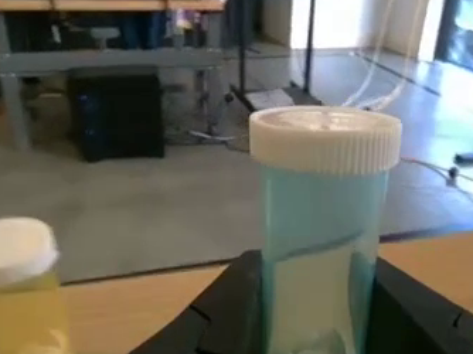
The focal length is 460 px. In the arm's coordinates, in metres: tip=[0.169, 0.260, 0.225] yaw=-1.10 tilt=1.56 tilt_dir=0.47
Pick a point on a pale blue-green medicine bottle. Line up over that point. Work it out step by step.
Pale blue-green medicine bottle: at (317, 254)
Going straight down, the gripper lands at: (311, 281)
Gap right in the picture ≈ -0.002 m
Gap up in the picture ≈ -0.020 m (as if seen from straight overhead; perspective puts the point's pixel above the landing spot)
Picture right, in the arm's axes = (cos(yaw), sin(yaw)) = (cos(-1.10), sin(-1.10)) = (0.454, -0.891)
Picture up, in the arm's axes = (-sin(yaw), cos(yaw)) = (0.891, 0.454)
Move = gap right · picture right + gap up · picture up = -0.002 · (0.454, -0.891) + (-0.020) · (0.891, 0.454) = (-0.019, -0.007) m
New position = tip + move = (0.169, 0.260) + (-0.019, -0.007) = (0.150, 0.253) m
Length of the move = √((-0.019)² + (-0.007)²) = 0.02025 m
Lined up already (within 0.02 m)? 0.02025 ≥ 0.02, so no
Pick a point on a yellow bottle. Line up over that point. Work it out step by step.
Yellow bottle: at (10, 282)
Going straight down, the gripper lands at: (311, 281)
Gap right in the picture ≈ -0.083 m
Gap up in the picture ≈ 0.018 m
Picture right, in the arm's axes = (cos(yaw), sin(yaw)) = (cos(-1.10), sin(-1.10)) = (0.454, -0.891)
Picture up, in the arm's axes = (-sin(yaw), cos(yaw)) = (0.891, 0.454)
Move = gap right · picture right + gap up · picture up = -0.083 · (0.454, -0.891) + 0.018 · (0.891, 0.454) = (-0.022, 0.082) m
New position = tip + move = (0.169, 0.260) + (-0.022, 0.082) = (0.147, 0.342) m
Length of the move = √((-0.022)² + 0.082²) = 0.085 m
Lined up already (within 0.02 m)? 0.085 ≥ 0.02, so no
